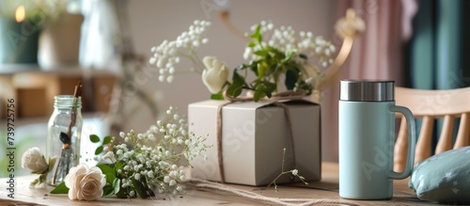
Question: Is the white gypsophila sprig near (x=157, y=155) nearer to the point the photo was taken from than the vase in background near (x=60, y=42)?
Answer: yes

Question: Estimate the distance that separates the vase in background near (x=60, y=42) and the kraft paper gift box near (x=257, y=141). Reply in plain English.
Answer: The estimated distance from the kraft paper gift box near (x=257, y=141) to the vase in background near (x=60, y=42) is 5 ft.

Question: How far is the glass bottle from me, looking through this camera? Reply in plain English.
Answer: Seen from the camera, the glass bottle lies at a depth of 6 ft.

Question: Estimate depth: the light blue travel mug. Reply in plain English.
Answer: Looking through the camera, the light blue travel mug is about 6 ft away.

Question: Please compare the point at (x=31, y=28) and the kraft paper gift box near (x=257, y=141) and say which is nearer to the camera. Reply in plain English.
Answer: Looking at the point at (x=31, y=28) and the kraft paper gift box near (x=257, y=141), the camera sits closer to the kraft paper gift box near (x=257, y=141).

